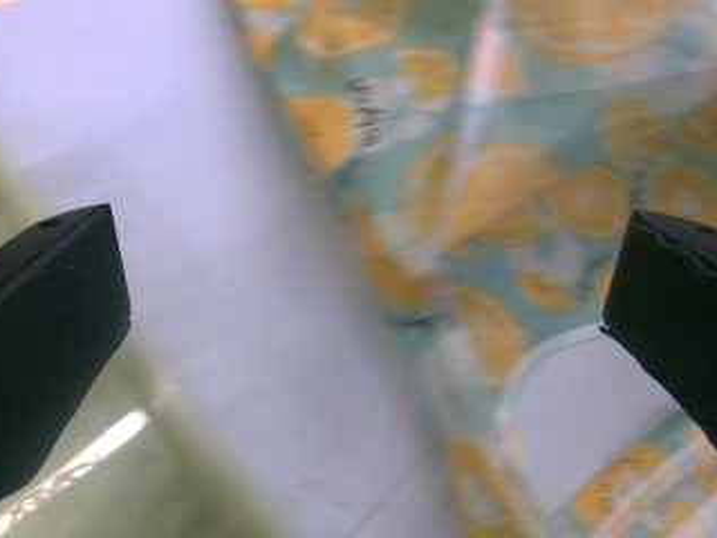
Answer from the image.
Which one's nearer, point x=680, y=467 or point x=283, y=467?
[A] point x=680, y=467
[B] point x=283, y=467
[B] point x=283, y=467
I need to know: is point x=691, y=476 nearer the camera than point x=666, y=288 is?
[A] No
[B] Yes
[A] No
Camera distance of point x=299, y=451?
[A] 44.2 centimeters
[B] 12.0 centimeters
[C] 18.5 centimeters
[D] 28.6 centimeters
[C] 18.5 centimeters
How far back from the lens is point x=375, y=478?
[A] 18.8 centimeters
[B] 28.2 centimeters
[A] 18.8 centimeters
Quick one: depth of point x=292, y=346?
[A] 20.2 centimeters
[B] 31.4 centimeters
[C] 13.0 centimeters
[A] 20.2 centimeters
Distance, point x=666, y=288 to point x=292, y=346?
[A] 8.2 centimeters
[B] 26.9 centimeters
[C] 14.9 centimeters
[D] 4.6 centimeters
[C] 14.9 centimeters
